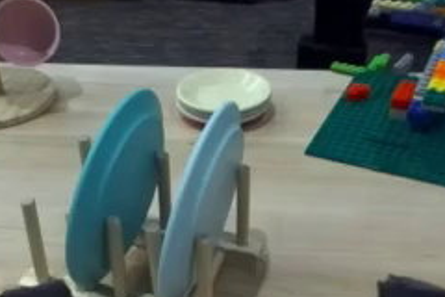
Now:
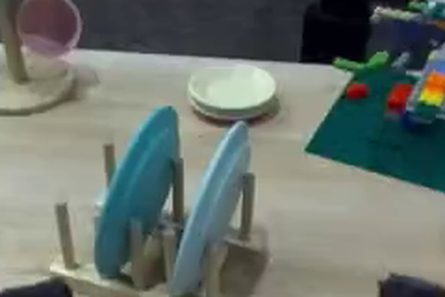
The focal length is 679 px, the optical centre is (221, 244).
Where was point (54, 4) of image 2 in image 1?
[31, 10]
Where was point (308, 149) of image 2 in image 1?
[308, 152]
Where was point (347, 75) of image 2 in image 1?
[346, 78]
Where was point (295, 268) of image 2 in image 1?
[300, 274]
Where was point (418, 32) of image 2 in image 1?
[422, 20]
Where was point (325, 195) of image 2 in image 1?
[329, 198]
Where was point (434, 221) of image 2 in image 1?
out of view
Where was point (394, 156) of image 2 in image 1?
[402, 156]
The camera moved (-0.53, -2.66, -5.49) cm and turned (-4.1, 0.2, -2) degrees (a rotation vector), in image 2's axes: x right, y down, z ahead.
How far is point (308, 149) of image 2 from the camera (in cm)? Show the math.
Same point in image 1: (308, 152)
Lens distortion: small
Corrected for the turn = (308, 152) rotated by (4.1, -0.2, 2) degrees = (311, 105)
Shift in y = 105 − 149 = -44 px
Pixels from centre = 105 − 244 = -139 px
Depth = (focal length × move down − pixels from centre × move ahead) / shift = (679 × (-2.66) − (-139) × (-5.49)) / (-44) = (-1806.14 − 763.11) / (-44) = -2569.25 / (-44) = 58.4 cm
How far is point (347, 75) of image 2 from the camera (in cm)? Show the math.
Same point in image 1: (346, 78)
Lens distortion: small
Corrected for the turn = (346, 78) rotated by (4.1, -0.2, 2) degrees = (353, 30)
Shift in y = 30 − 75 = -45 px
Pixels from centre = 30 − 244 = -214 px
Depth = (focal length × move down − pixels from centre × move ahead) / shift = (679 × (-2.66) − (-214) × (-5.49)) / (-45) = (-1806.14 − 1174.86) / (-45) = -2981 / (-45) = 66.2 cm
